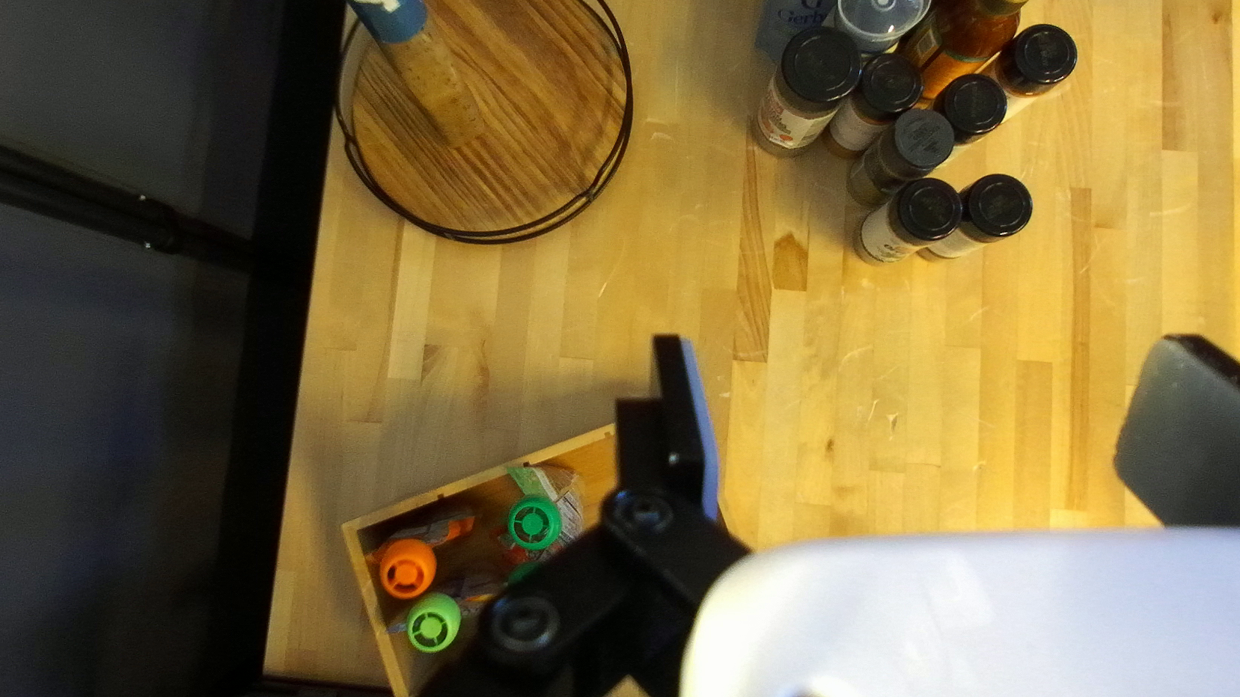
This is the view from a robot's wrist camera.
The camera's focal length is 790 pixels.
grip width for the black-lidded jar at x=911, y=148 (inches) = 1.6
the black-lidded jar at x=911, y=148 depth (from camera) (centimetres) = 54.0
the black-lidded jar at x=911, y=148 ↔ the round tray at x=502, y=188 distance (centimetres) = 30.9
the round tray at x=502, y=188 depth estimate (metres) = 0.640
